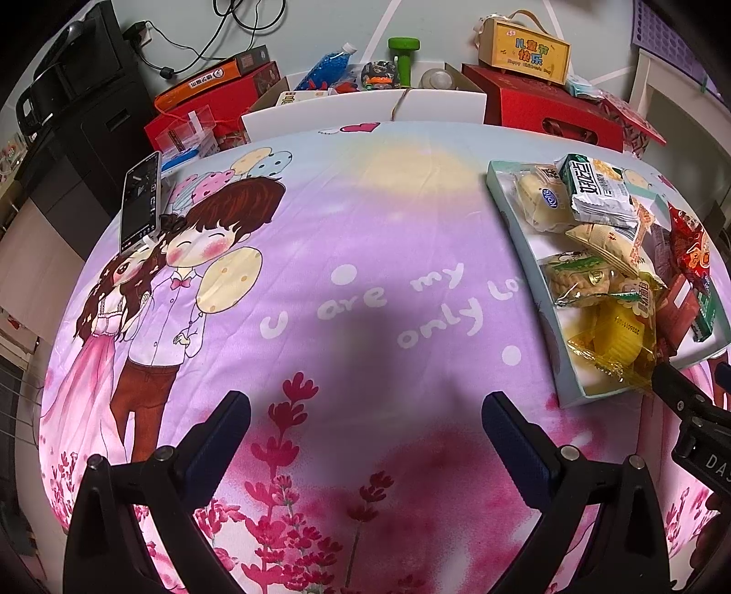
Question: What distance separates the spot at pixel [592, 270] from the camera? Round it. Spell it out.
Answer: fourteen centimetres

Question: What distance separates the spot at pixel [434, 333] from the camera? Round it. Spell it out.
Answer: eighteen centimetres

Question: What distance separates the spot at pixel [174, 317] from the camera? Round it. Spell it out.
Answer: twenty-one centimetres

